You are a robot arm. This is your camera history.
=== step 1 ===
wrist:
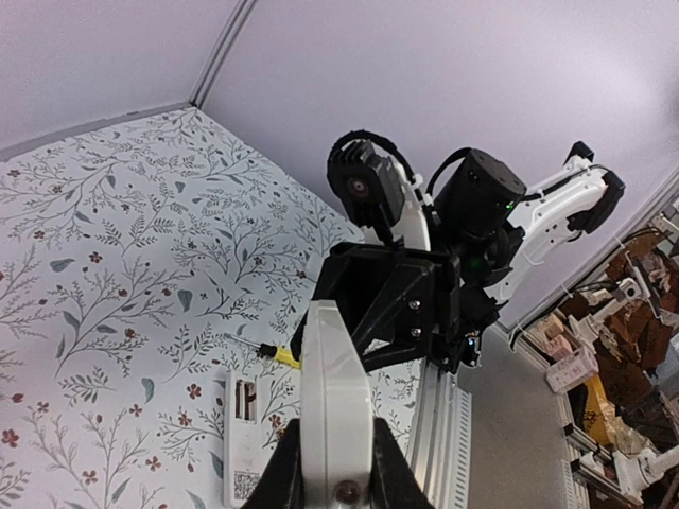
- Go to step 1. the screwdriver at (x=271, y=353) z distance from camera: 0.423 meters
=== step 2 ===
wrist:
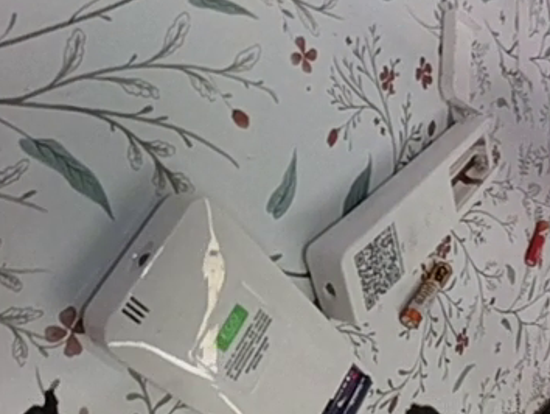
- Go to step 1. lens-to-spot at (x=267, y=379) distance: 0.406 meters
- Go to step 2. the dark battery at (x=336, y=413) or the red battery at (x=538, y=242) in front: The dark battery
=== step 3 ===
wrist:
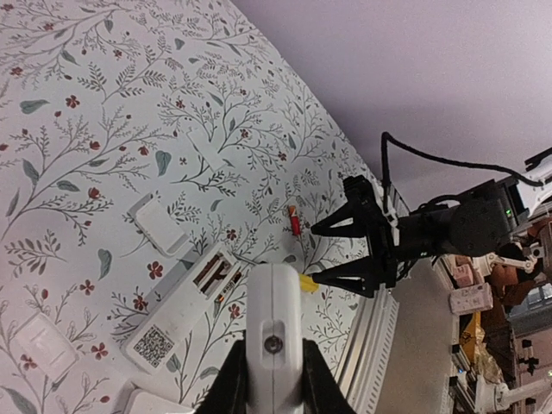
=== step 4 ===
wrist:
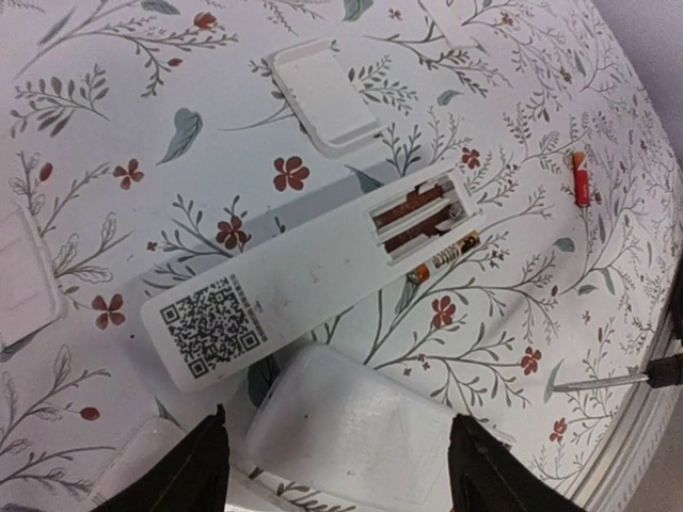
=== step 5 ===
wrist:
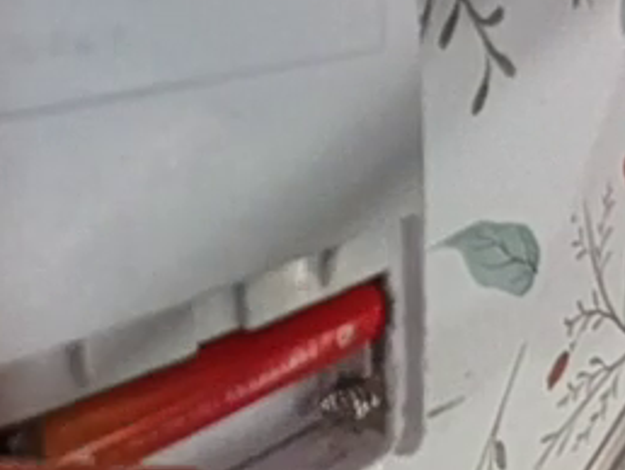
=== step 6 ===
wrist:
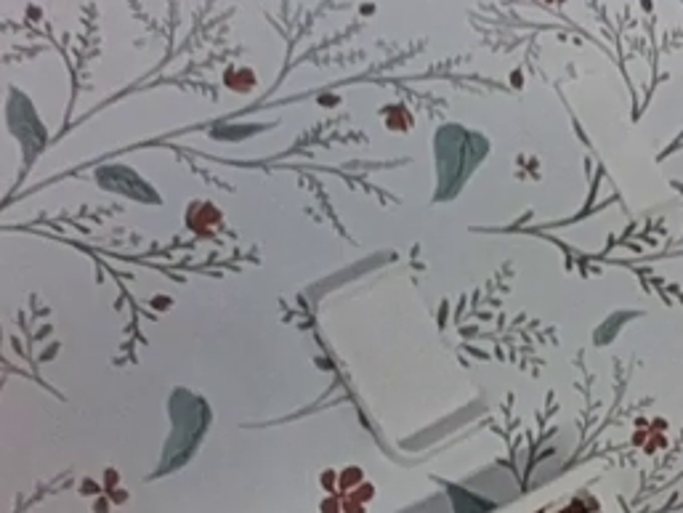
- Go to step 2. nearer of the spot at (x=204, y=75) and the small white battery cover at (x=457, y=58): The spot at (x=204, y=75)
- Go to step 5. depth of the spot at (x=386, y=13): 0.072 meters
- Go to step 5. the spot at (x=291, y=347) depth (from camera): 0.075 meters
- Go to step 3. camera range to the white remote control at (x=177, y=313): 0.235 meters
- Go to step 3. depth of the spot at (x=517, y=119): 0.526 meters
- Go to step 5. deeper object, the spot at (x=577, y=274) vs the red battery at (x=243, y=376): The spot at (x=577, y=274)
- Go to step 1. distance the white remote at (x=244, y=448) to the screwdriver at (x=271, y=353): 0.133 meters
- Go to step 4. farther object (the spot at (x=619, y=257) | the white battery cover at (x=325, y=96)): The spot at (x=619, y=257)
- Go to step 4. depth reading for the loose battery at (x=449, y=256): 0.163 meters
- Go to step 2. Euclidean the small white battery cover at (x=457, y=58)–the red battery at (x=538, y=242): 0.192 meters
